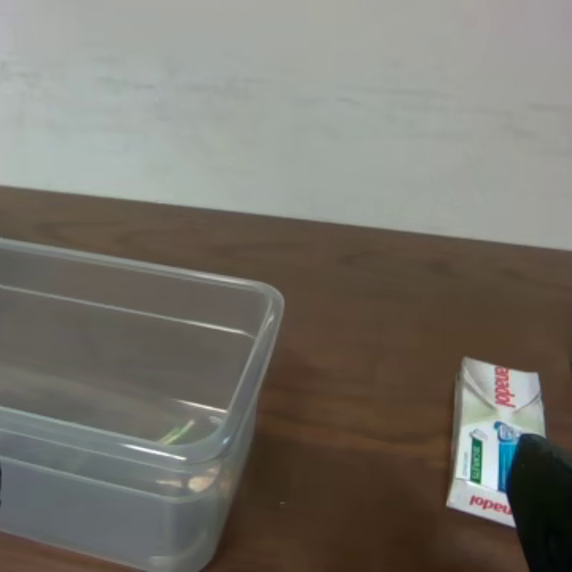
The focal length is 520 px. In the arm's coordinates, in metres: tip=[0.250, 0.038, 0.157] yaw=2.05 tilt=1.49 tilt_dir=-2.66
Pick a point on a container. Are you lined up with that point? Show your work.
Container: at (89, 351)
Spot straight below the gripper: below the image
Offset right in the image ≈ -0.113 m
Offset up in the image ≈ 0.216 m
Image right, in the arm's axes = (cos(yaw), sin(yaw)) = (cos(2.05), sin(2.05)) = (-0.461, 0.887)
Image up, in the arm's axes = (-sin(yaw), cos(yaw)) = (-0.887, -0.461)
Move = offset right × image right + offset up × image up = -0.113 × (-0.461, 0.887) + 0.216 × (-0.887, -0.461) = (-0.139, -0.200) m
Target = tip + move = (0.250, 0.038) + (-0.139, -0.200) = (0.111, -0.162) m
Length of the move = √((-0.139)² + (-0.200)²) = 0.244 m
Lined up (within 0.02 m)? 0.244 ≥ 0.02, so no
